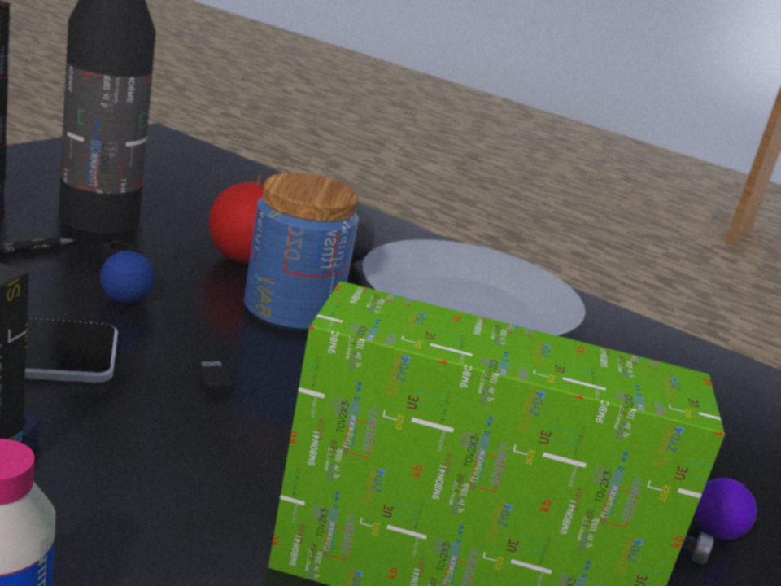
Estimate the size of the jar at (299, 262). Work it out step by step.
Physical size ≈ 13.2 cm
Opposite edges: (288, 329), (314, 175)
Apparent size = √((314 − 288)² + (329 − 175)²) = 156 px
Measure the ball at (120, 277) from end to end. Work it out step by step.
Physical size ≈ 4.1 cm
Opposite edges: (100, 277), (154, 277)
Apparent size = 154 − 100 = 54 px
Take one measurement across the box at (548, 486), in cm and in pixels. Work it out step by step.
Physical size ≈ 20.4 cm
Opposite edges: (293, 422), (690, 522)
Apparent size = √((690 − 293)² + (522 − 422)²) = 409 px
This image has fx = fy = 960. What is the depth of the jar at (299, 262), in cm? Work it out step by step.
Depth = focal length × physical size ÷ apparent size = 960 × 13.2 ÷ 156 = 81.2 cm
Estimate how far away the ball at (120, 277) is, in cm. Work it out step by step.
Depth = focal length × physical size ÷ apparent size = 960 × 4.1 ÷ 54 = 72.9 cm
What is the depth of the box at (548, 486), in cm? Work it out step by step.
Depth = focal length × physical size ÷ apparent size = 960 × 20.4 ÷ 409 = 47.9 cm
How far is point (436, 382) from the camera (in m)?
0.467
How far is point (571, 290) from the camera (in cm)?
92.8
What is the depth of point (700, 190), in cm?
418.3
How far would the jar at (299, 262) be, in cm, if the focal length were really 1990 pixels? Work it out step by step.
Depth = focal length × physical size ÷ apparent size = 1990 × 13.2 ÷ 156 = 168.4 cm
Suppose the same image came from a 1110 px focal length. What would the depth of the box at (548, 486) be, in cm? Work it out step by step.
Depth = focal length × physical size ÷ apparent size = 1110 × 20.4 ÷ 409 = 55.4 cm
